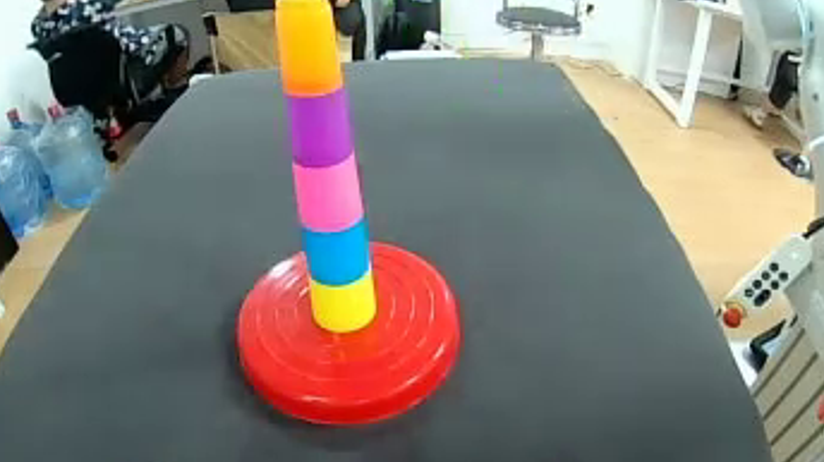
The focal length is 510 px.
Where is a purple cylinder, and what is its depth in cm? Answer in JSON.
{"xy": [317, 120], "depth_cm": 26.3}
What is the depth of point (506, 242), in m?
0.46
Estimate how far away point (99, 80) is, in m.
1.91
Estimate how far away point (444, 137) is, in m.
0.62
